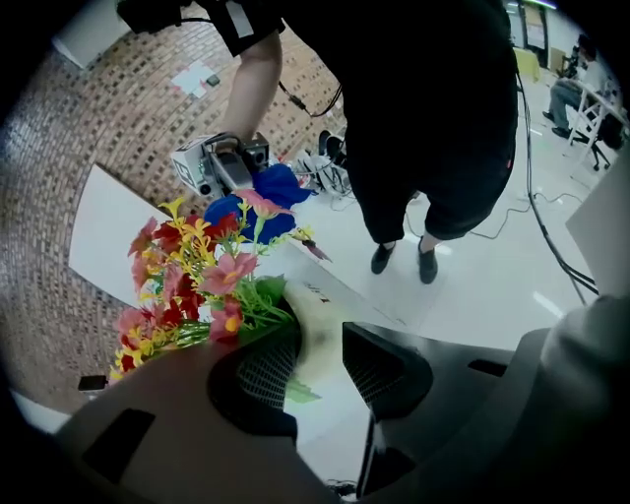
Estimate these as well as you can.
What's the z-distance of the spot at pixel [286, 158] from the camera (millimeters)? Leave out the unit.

1436

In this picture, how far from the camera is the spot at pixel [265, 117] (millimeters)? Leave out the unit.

1098

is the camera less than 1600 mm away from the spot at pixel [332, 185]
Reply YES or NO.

YES

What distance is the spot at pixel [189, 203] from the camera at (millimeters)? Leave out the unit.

1017

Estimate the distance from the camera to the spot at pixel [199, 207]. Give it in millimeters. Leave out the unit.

1086

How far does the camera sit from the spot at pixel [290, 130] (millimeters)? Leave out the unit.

1325

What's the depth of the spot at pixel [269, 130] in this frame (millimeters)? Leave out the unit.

1183

